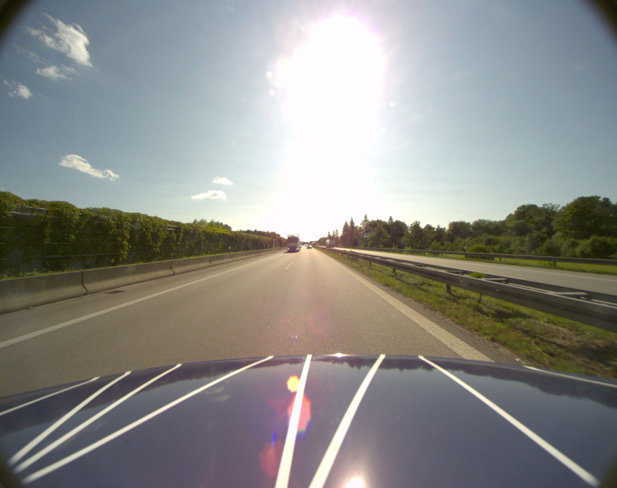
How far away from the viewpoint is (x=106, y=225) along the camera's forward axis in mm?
10250

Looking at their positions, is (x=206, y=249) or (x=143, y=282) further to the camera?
(x=206, y=249)

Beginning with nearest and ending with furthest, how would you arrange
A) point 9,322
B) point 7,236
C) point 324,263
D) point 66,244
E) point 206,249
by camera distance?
point 9,322, point 7,236, point 66,244, point 324,263, point 206,249

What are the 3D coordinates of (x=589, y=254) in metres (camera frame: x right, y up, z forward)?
(47.62, -1.38, 36.84)

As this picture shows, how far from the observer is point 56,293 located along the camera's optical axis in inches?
270

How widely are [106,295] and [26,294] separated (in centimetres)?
210

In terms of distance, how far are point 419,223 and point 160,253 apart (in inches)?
1572

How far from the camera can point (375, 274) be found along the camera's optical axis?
10631 mm

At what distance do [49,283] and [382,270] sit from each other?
1317 centimetres

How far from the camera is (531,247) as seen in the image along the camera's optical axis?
52438 millimetres

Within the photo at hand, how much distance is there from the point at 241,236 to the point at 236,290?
23.6 metres

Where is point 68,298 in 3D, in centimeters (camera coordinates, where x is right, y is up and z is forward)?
(-793, -171, 712)

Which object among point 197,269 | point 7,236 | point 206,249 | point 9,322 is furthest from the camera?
point 206,249

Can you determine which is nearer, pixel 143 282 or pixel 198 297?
pixel 198 297

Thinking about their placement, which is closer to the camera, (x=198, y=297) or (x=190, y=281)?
(x=198, y=297)

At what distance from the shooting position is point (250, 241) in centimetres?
3620

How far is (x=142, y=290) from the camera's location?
8898mm

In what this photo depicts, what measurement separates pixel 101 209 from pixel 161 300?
7.27m

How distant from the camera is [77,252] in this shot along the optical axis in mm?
9229

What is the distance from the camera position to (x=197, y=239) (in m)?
18.7

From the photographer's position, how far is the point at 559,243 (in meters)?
44.8

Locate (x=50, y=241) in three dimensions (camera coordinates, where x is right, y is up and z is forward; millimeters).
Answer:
(-10070, 202, 8416)

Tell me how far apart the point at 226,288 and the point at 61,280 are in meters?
5.06
